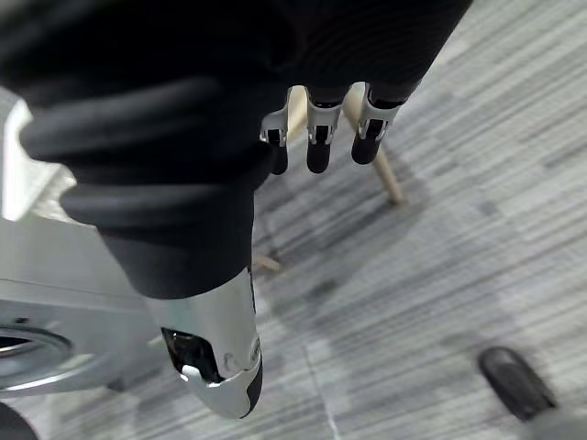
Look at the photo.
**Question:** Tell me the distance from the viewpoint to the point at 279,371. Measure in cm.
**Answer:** Approximately 67.3 centimeters.

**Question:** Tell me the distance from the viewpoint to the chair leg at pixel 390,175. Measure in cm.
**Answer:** Approximately 57.2 centimeters.

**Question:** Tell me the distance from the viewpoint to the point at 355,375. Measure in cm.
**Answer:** Approximately 59.1 centimeters.

